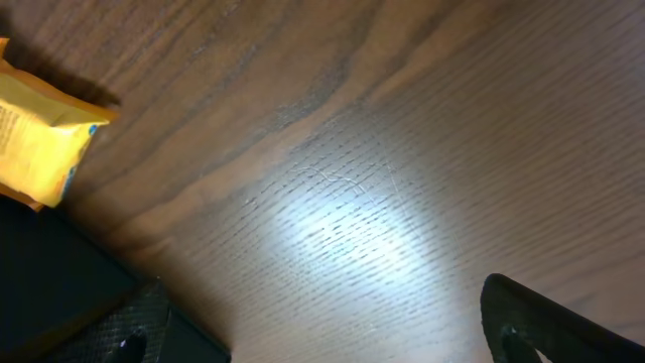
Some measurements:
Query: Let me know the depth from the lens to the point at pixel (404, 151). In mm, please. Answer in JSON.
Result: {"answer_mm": 168}
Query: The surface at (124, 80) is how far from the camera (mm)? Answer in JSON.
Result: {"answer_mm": 159}
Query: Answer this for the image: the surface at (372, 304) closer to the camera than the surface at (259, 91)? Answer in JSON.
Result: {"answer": false}
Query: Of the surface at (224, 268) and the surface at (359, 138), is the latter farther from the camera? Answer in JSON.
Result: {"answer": false}
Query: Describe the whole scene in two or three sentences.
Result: The view looks down at a brown wood-grain surface with a bright patch of reflected light and a few scratches. A yellow-orange packet is partly visible at the upper left, next to a dark, flat-looking object at the lower left. Dark gripper fingers show at the lower left and lower right edges.
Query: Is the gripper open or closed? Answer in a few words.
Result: It is open.
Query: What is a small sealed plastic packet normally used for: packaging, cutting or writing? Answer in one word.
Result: Packaging
